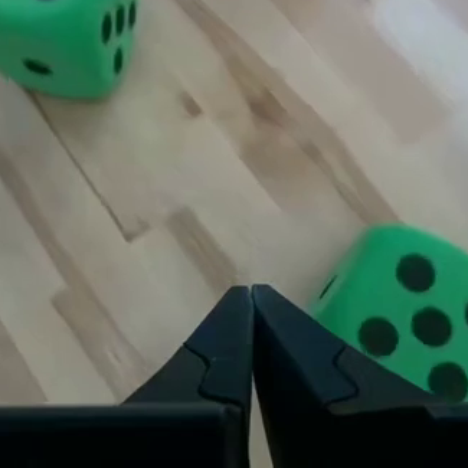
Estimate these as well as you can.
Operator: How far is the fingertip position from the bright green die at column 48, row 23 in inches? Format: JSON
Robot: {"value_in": 7.9}
